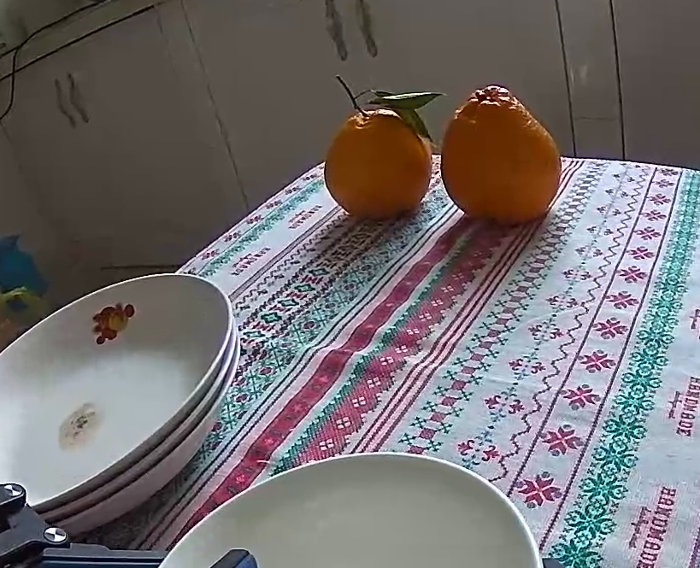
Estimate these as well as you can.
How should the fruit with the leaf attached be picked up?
Grip it gently around its round body, not by the stem or leaf.
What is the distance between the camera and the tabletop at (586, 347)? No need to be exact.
Roughly 298 mm
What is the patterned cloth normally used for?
Covering a table
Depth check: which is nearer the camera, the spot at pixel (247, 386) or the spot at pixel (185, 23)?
The spot at pixel (247, 386)
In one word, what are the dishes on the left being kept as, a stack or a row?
Stack
